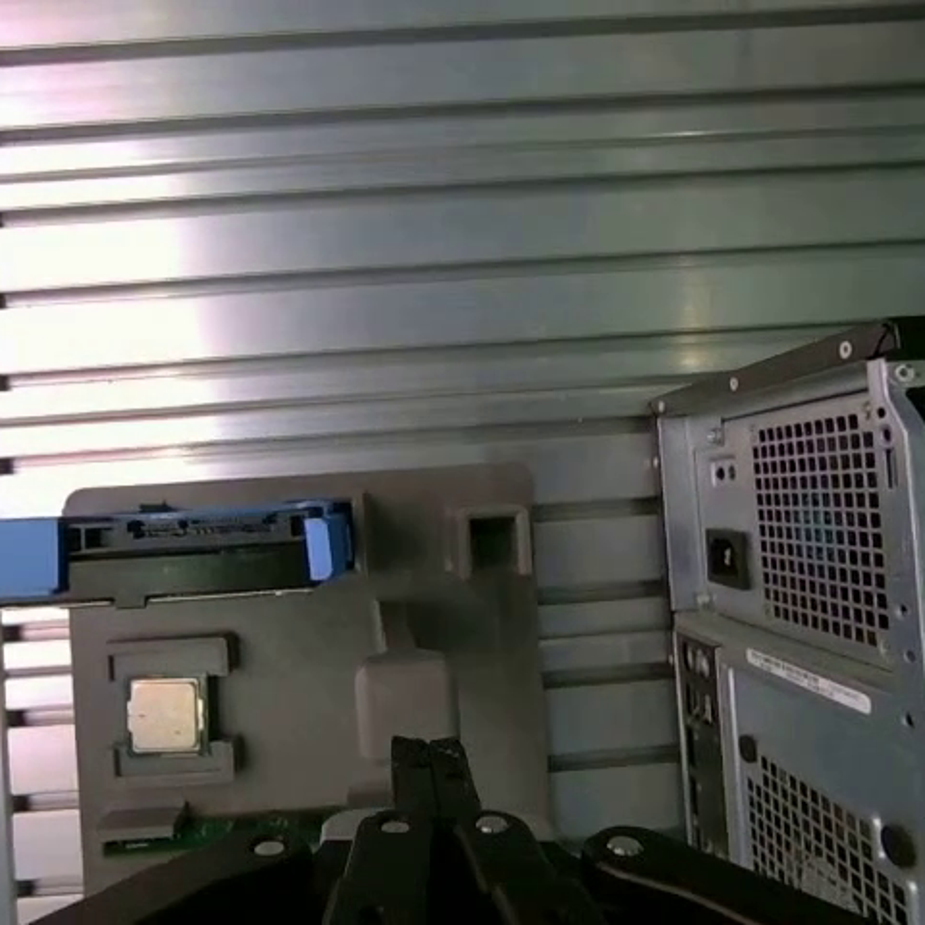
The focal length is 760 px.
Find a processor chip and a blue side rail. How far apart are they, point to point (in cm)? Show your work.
Processor chip: at (166, 704), depth: about 33.6 cm
Blue side rail: at (295, 544), depth: about 20.6 cm
Offset across the image: about 11.0 cm
Depth offset = 33.6 - 20.6 = 13.0 cm
Straight-line distance = sqrt(offset across the image^2 + depth offset^2) = sqrt(11.0^2 + 13.0^2) = 17.0 cm
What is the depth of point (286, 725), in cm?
34.9
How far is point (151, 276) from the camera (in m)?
0.364
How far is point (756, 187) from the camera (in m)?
0.372
